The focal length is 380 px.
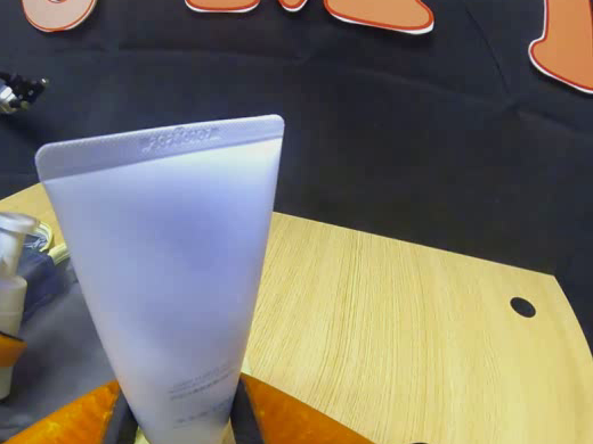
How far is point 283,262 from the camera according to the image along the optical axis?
539 millimetres

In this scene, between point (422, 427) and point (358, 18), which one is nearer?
point (422, 427)

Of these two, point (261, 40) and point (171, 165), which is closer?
point (171, 165)

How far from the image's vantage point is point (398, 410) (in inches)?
12.85

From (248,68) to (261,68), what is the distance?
0.021 metres

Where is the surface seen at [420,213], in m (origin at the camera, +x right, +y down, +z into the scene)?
(0.212, -0.016, 0.597)

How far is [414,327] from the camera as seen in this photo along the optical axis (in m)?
0.450

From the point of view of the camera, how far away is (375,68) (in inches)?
18.53

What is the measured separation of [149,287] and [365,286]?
47.2cm

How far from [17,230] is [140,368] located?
0.182 metres

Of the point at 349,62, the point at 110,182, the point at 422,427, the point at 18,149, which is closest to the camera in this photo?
the point at 110,182

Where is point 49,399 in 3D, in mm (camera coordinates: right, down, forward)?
(-205, 186, 235)

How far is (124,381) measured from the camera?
0.307 ft

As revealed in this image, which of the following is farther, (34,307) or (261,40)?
(261,40)

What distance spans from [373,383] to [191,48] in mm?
570

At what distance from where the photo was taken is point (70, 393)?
0.250 meters

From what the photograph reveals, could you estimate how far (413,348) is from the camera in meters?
0.413

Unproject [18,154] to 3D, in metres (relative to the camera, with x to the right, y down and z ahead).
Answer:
(-0.629, -0.188, 0.653)

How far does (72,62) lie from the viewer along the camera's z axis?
1.704 ft

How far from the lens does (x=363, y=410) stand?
1.057 ft

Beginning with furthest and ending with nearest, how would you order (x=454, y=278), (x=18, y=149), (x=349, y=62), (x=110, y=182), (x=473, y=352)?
(x=18, y=149) > (x=454, y=278) > (x=349, y=62) > (x=473, y=352) > (x=110, y=182)

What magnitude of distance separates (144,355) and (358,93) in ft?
1.649

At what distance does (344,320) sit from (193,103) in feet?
1.431
